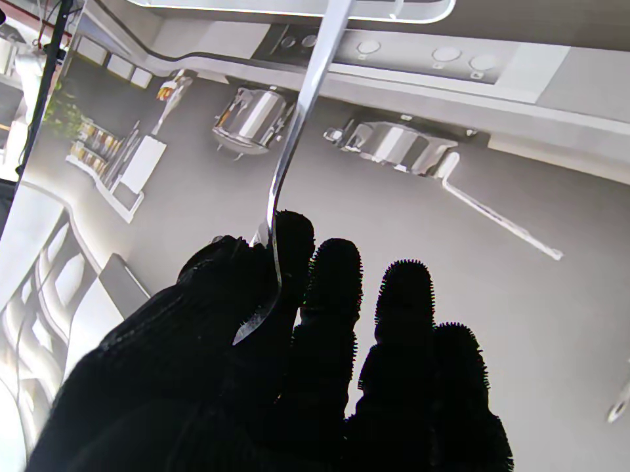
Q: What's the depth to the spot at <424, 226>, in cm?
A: About 32.5 centimetres.
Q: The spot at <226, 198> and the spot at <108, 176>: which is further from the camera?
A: The spot at <108, 176> lies farther out.
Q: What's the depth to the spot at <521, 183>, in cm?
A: The spot at <521, 183> sits about 29.9 centimetres away.
